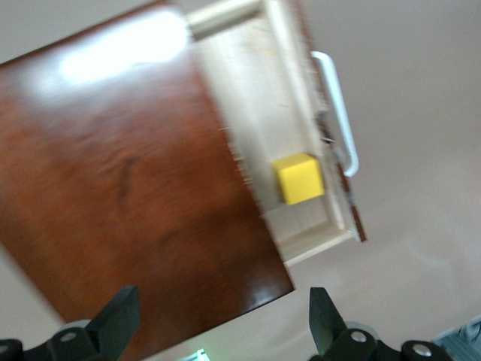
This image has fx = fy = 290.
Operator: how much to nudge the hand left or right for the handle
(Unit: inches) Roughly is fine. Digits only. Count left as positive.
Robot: -6
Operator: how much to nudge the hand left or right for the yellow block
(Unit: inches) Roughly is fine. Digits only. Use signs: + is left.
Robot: -3
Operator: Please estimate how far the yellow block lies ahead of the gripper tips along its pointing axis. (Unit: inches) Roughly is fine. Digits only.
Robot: 8
